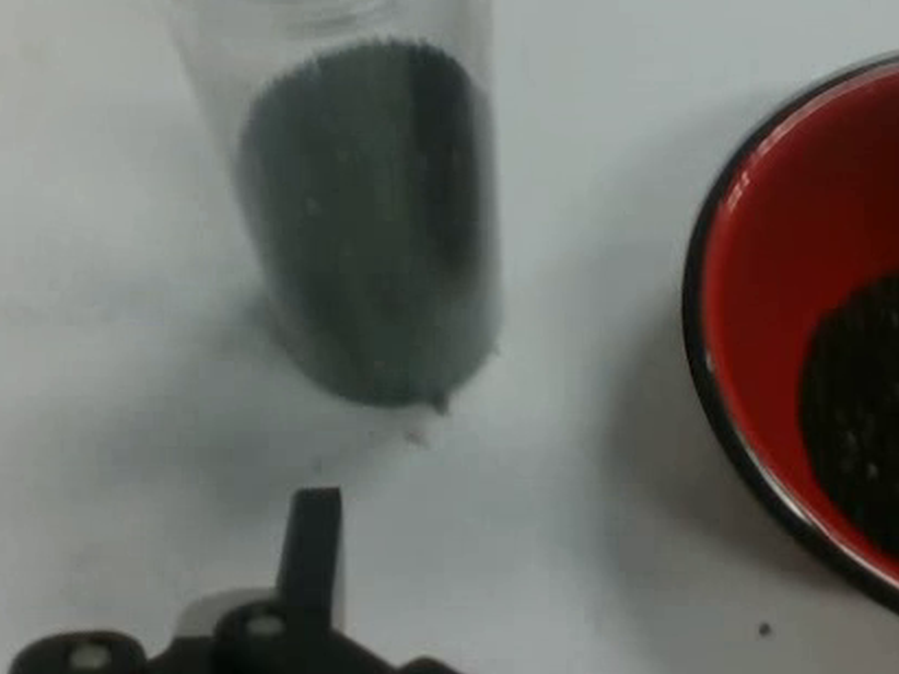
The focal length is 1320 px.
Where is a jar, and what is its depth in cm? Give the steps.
Position in the image: (333, 95)
Endpoints: (192, 91), (490, 79)
Apparent span = √((490 − 192)² + (91 − 79)²) = 298 px
True span ≈ 6.1 cm
Distance from the camera = focal length × true span ÷ apparent span = 1320 × 6.1 ÷ 298 = 27.0 cm
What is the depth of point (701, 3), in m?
0.43
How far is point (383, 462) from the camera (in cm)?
35.9
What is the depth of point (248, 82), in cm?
24.6
